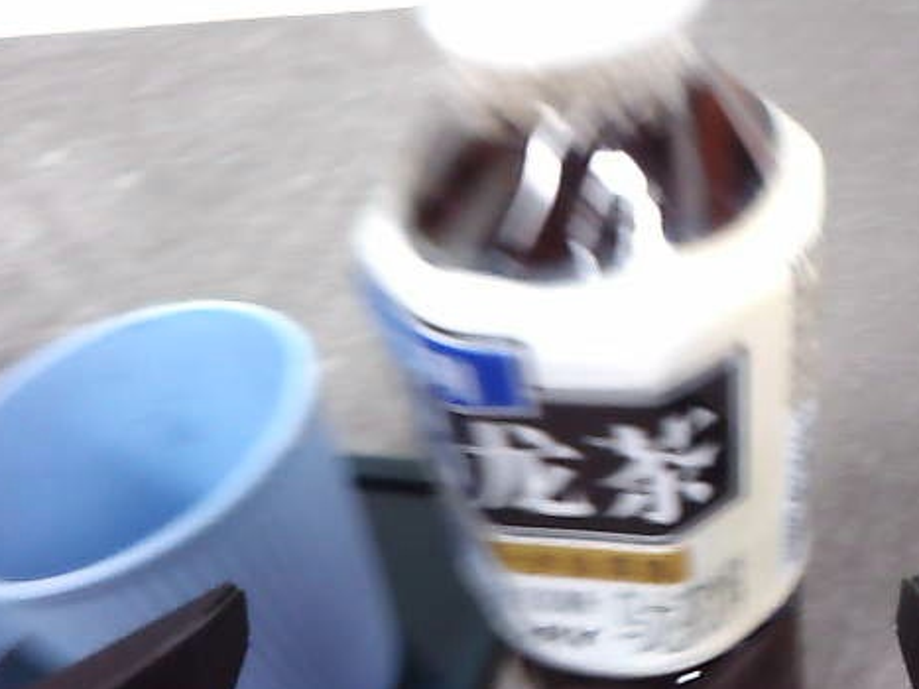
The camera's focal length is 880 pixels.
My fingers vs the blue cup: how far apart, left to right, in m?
left: 0.113 m
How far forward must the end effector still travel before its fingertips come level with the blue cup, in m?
about 0.111 m
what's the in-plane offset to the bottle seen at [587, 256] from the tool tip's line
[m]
right: 0.001 m / up: 0.052 m
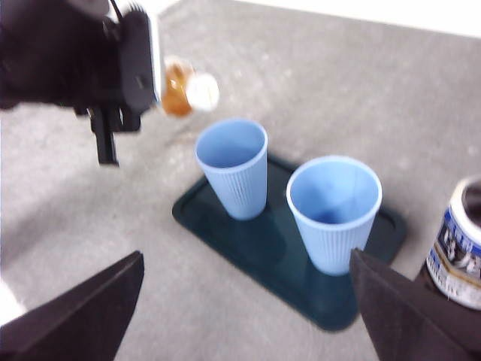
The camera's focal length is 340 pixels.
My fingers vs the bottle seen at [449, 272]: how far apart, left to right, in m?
right: 0.136 m
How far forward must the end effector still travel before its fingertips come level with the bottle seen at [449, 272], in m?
about 0.086 m
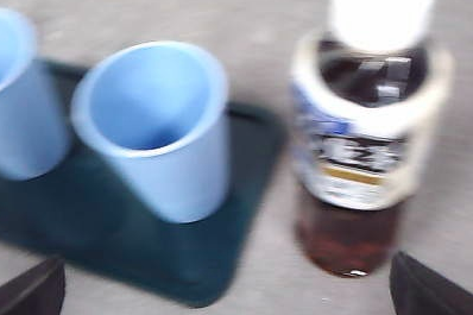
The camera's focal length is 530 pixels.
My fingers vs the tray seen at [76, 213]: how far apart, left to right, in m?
left: 0.110 m
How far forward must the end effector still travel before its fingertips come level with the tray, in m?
about 0.242 m
